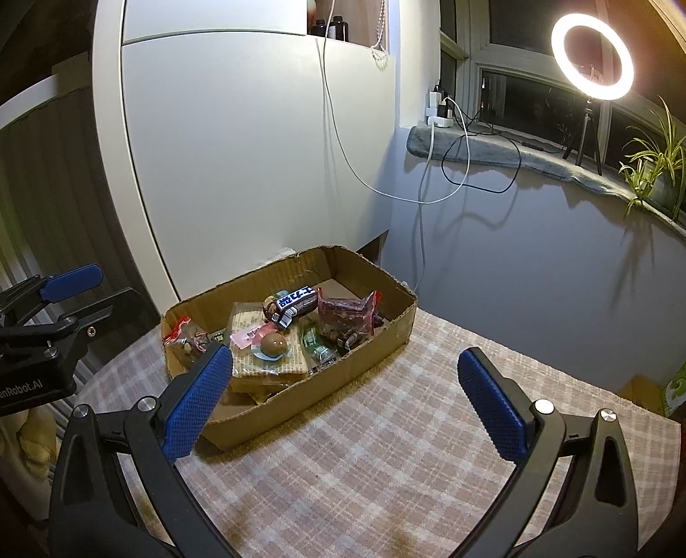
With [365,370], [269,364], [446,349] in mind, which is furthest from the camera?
[446,349]

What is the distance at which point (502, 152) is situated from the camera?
19.65 inches

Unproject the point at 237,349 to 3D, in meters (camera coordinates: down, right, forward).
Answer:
(0.068, -0.102, 0.243)

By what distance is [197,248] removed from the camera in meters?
0.37

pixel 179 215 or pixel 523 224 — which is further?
pixel 523 224

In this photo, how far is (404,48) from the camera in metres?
0.51

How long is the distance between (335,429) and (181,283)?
0.30 metres

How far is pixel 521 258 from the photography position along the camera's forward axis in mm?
589

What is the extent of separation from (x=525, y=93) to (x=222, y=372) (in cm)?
149.2

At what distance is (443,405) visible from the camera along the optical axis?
0.25 meters

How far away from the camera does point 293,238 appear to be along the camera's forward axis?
0.53 metres

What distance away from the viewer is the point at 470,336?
323 millimetres

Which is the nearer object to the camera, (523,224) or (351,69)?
(351,69)

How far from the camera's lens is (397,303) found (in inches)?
12.61

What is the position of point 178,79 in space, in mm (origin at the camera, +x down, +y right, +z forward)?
(-251, -211, 228)

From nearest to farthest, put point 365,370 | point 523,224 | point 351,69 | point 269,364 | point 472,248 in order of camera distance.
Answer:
1. point 269,364
2. point 365,370
3. point 351,69
4. point 523,224
5. point 472,248

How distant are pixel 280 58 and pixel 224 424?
1.604 ft

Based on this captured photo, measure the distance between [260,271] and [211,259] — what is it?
0.378 ft

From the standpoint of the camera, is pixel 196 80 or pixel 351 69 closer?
pixel 196 80

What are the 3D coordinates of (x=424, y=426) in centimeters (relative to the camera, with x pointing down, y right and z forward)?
(14.6, 8.0, 23.3)

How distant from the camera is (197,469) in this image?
18.2 cm

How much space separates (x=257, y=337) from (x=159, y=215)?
21.9 centimetres

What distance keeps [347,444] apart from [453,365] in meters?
0.15
